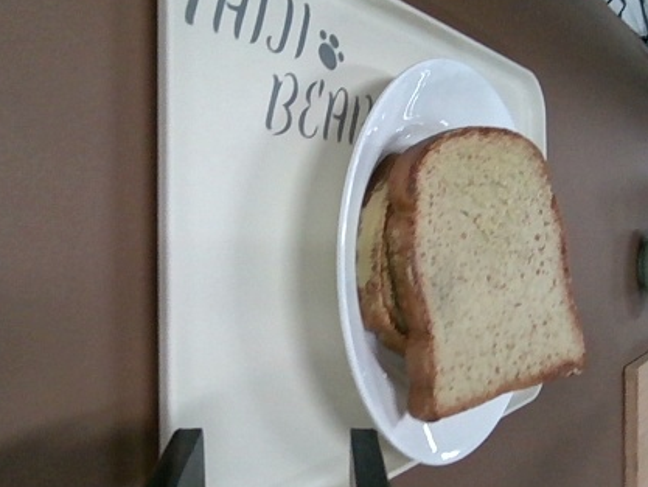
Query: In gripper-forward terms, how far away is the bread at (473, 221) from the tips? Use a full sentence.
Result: The approach-axis offset between the TCP and the bread at (473, 221) is 14.9 centimetres.
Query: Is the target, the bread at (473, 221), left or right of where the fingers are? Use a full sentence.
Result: To center on the bread at (473, 221), the arm must translate right.
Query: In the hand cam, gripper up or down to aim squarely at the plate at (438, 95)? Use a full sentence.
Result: For the jaws to point directly at the plate at (438, 95), the camera frame direction is up.
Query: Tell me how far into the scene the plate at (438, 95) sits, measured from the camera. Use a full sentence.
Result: The z-distance from the camera to the plate at (438, 95) is 34.2 centimetres.
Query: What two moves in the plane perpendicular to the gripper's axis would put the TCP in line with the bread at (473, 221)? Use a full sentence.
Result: The in-plane displacement from the gripper axis to the bread at (473, 221) amounts to 9.1 centimetres right and 5.6 centimetres up.
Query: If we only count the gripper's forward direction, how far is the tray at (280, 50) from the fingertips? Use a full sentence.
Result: Moving straight along its axis, the tool tip reaches the level of the tray at (280, 50) after 12.7 centimetres.
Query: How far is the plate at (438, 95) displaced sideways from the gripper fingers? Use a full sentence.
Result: Measured left/right from the fingertips, the plate at (438, 95) sits 8.1 centimetres right.
